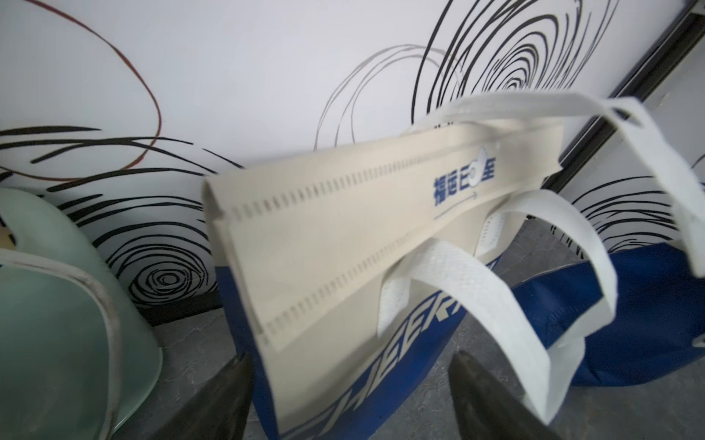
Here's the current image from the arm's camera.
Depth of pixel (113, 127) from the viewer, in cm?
18.7cm.
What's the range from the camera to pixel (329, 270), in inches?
2.6in.
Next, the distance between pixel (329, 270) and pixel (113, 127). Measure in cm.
22.7cm.
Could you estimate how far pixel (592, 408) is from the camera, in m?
0.306m.
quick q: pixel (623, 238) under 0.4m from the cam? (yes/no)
No.
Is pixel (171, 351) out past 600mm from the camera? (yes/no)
No.
